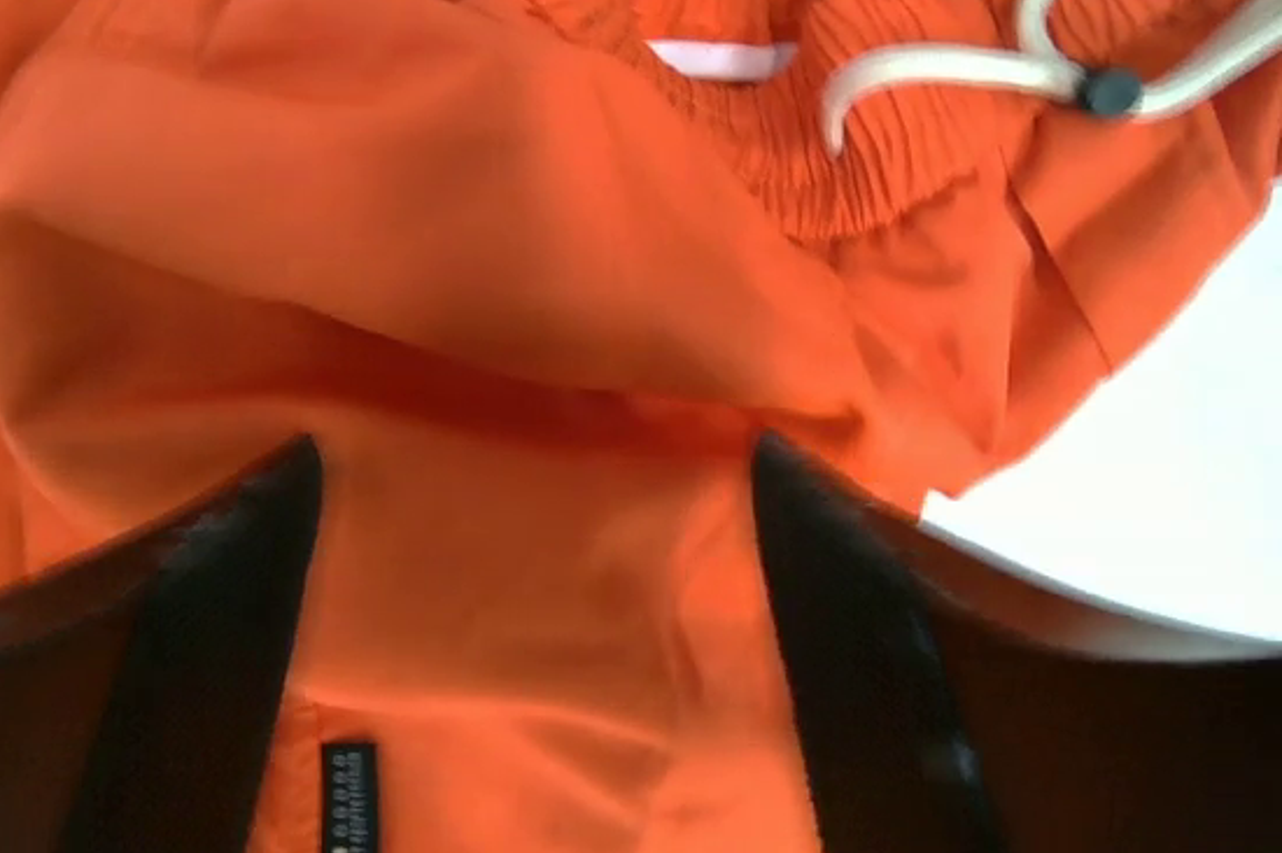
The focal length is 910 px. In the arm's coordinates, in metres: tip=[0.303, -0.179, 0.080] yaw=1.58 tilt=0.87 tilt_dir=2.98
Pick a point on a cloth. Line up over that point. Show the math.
Cloth: at (238, 113)
Spot straight below the gripper: (523, 438)
Gap right in the image ~ -0.045 m
Gap up in the image ~ 0.050 m
Image right, in the arm's axes = (cos(yaw), sin(yaw)) = (cos(1.58), sin(1.58)) = (-0.009, 1.000)
Image up, in the arm's axes = (-sin(yaw), cos(yaw)) = (-1.000, -0.009)
Move = gap right * image right + gap up * image up = -0.045 * (-0.009, 1.000) + 0.050 * (-1.000, -0.009) = (-0.050, -0.045) m
Goal = tip + move = (0.303, -0.179) + (-0.050, -0.045) = (0.253, -0.224) m
Distance to move = sqrt((-0.050)**2 + (-0.045)**2) = 0.067 m
Already lined up (within 0.02 m)? 0.067 >= 0.02, so no
